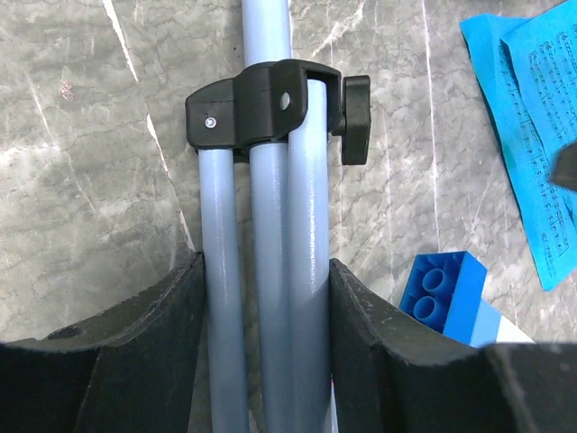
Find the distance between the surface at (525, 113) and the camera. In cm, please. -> 30.2
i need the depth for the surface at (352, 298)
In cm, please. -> 10.1
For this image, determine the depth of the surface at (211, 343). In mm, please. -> 139
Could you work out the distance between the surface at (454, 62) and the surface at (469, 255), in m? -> 0.149
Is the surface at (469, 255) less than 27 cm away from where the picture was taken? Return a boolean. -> True
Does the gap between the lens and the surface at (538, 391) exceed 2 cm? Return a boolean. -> True
